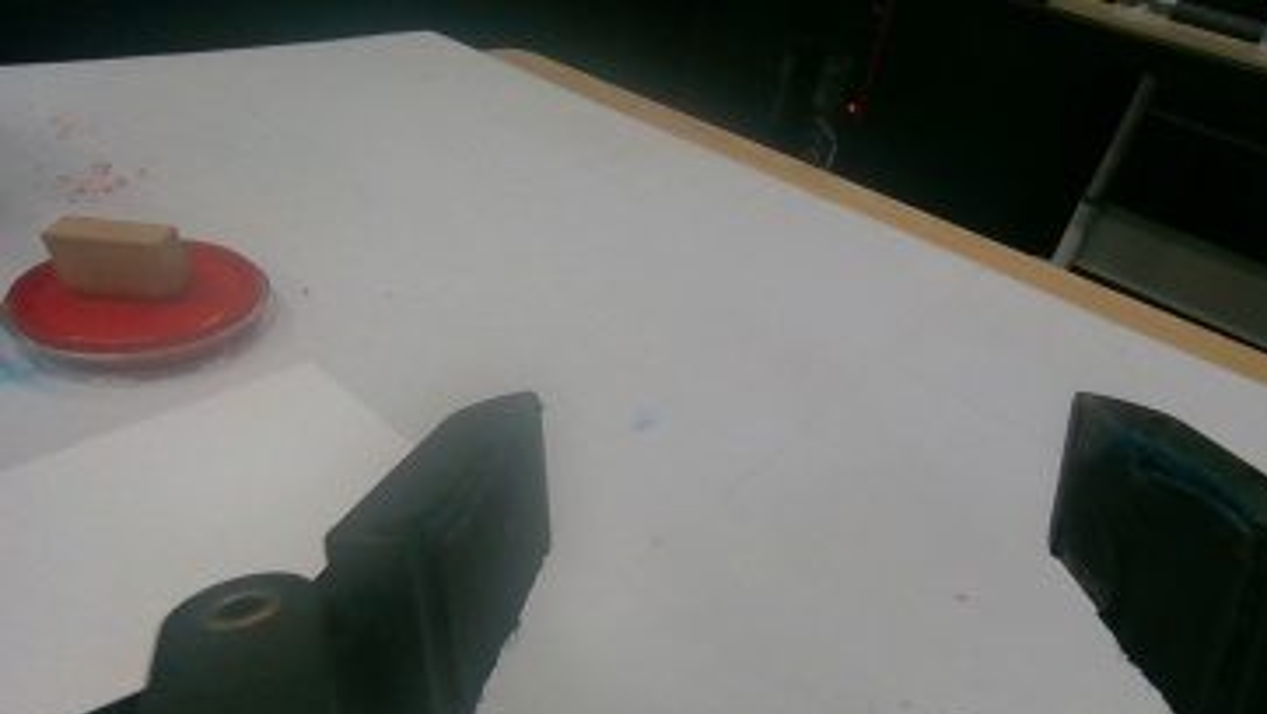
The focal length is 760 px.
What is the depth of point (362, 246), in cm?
35.4
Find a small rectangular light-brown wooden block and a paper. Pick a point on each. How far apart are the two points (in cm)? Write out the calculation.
Small rectangular light-brown wooden block: at (117, 257), depth ≈ 26.1 cm
Paper: at (194, 498), depth ≈ 22.4 cm
Gap across the image ≈ 9.6 cm
Depth gap = 26.1 - 22.4 = 3.7 cm
Straight-line distance = √(gap across the image² + depth gap²) = √(9.6² + 3.7²) = 10.3 cm
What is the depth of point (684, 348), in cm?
33.4
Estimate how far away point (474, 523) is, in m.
0.074
